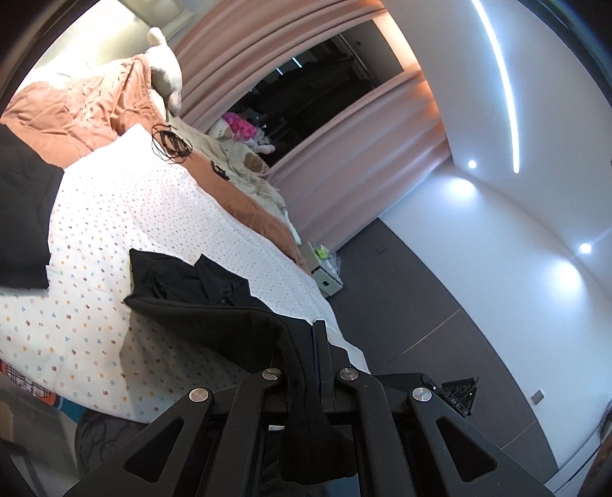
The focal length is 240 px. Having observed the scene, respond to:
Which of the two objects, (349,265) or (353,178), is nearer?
(353,178)

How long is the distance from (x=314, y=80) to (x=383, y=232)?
1.72m

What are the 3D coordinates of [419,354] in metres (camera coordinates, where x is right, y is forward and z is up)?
(0.875, 1.591, -0.680)

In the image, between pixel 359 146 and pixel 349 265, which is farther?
pixel 349 265

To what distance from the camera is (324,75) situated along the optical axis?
1.65 meters

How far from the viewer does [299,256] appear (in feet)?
4.89

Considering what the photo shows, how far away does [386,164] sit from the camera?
209.5cm

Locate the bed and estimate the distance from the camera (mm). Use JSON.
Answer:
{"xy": [126, 214], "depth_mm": 460}

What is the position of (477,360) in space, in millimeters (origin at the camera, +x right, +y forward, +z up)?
(1249, 1298, -685)

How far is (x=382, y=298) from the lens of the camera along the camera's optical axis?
2.05 meters

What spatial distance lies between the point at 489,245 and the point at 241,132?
7.677ft

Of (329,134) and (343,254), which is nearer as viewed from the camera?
(329,134)

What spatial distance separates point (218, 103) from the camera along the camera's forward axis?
1334 mm

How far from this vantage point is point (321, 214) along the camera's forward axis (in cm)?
221.8

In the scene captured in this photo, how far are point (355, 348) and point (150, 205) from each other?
3.480ft

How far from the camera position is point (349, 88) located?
6.336ft

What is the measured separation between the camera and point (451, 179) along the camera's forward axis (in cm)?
222.6

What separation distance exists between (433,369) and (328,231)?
161.3 centimetres
